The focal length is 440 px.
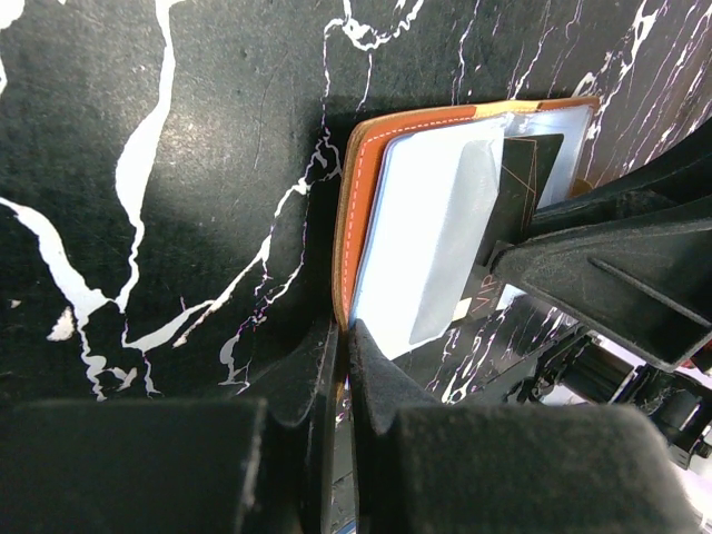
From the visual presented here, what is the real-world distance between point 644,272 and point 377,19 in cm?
13.5

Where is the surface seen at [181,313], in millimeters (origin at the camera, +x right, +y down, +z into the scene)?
(-41, 11, 107)

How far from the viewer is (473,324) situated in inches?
9.86

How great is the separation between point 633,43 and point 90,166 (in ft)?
0.798

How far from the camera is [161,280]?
0.098 m

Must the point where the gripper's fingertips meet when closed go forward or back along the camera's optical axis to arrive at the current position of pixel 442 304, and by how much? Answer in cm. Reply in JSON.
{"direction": "forward", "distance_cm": 2.7}

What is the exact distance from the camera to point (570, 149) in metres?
0.188

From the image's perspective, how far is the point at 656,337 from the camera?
172mm

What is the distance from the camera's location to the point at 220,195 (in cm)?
9.8

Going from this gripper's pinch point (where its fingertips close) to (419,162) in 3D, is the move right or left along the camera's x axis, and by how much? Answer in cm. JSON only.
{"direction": "right", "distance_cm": 2.2}

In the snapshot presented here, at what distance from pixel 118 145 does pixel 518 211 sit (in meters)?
0.145

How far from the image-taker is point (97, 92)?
0.072m

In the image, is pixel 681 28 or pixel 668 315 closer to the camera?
pixel 668 315

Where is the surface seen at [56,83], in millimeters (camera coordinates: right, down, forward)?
(-46, -29, 68)

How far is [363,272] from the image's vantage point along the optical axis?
0.128 meters

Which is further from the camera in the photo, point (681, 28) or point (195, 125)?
point (681, 28)

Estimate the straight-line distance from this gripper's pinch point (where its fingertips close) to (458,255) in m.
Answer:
0.052

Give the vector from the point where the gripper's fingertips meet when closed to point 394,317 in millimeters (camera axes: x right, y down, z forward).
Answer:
(18, -2, 7)

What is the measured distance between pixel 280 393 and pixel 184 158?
5.0cm

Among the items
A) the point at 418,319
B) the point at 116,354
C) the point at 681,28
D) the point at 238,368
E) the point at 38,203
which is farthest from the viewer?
the point at 681,28

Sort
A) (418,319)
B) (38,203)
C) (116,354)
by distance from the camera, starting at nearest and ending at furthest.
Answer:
(38,203), (116,354), (418,319)

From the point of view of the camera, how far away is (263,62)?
3.50 inches

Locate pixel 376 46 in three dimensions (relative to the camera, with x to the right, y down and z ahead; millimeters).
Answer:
(7, -55, 106)

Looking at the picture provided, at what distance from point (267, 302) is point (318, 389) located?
4.6 centimetres

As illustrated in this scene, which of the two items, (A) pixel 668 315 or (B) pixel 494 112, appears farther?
(A) pixel 668 315

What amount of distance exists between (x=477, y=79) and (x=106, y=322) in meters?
0.128

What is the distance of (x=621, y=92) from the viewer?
9.03 inches
